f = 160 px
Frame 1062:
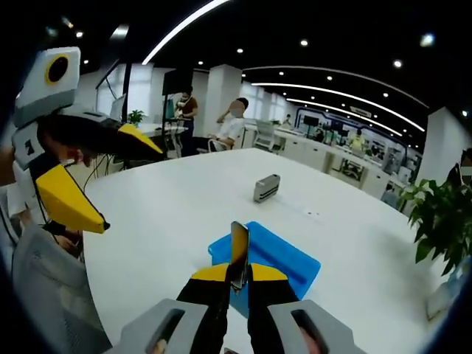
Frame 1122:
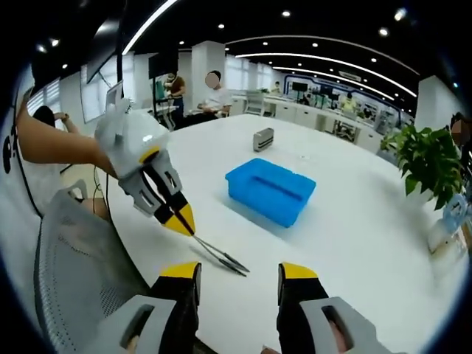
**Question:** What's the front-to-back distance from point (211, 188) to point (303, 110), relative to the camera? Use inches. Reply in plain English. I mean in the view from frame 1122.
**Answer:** The depth of point (303, 110) minus the depth of point (211, 188) comes out to 70.5 inches.

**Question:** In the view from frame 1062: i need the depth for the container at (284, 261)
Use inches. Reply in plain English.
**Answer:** In camera coordinates, the container at (284, 261) has a depth of 10.8 inches.

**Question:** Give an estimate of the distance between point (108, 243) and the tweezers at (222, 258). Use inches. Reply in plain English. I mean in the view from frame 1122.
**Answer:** The distance from point (108, 243) to the tweezers at (222, 258) is 9.0 inches.

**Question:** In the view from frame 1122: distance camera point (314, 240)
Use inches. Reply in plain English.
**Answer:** The camera is separated from point (314, 240) by 9.9 inches.

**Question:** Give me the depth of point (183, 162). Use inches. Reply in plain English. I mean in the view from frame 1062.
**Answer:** Point (183, 162) appears at a camera distance of 29.1 inches.

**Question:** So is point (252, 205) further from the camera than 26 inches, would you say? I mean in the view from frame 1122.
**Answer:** no

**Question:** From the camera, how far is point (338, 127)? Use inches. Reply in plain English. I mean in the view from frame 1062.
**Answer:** The z-distance from the camera to point (338, 127) is 151.1 inches.

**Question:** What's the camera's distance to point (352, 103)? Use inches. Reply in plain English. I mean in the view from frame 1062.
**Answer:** In camera coordinates, point (352, 103) has a depth of 135.5 inches.

